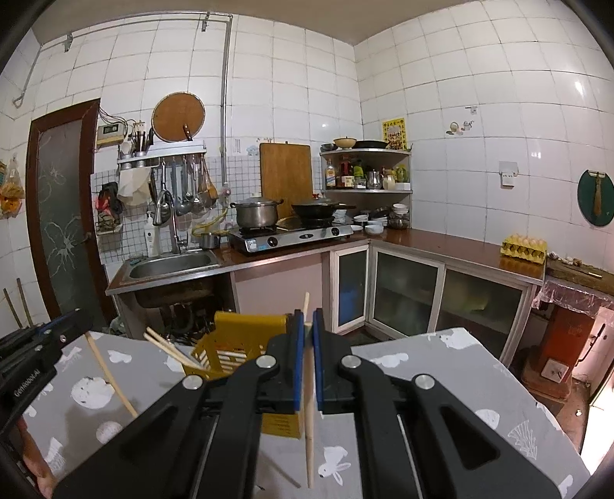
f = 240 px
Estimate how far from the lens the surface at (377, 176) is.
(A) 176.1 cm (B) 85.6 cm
A
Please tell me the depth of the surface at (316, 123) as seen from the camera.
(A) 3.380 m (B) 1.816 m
B
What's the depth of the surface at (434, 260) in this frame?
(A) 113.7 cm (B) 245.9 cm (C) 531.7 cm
A
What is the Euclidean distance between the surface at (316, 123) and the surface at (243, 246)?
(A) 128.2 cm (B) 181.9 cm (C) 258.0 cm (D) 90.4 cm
A
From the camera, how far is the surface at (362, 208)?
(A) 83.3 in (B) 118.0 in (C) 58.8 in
A
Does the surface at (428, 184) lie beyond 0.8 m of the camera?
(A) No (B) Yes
B
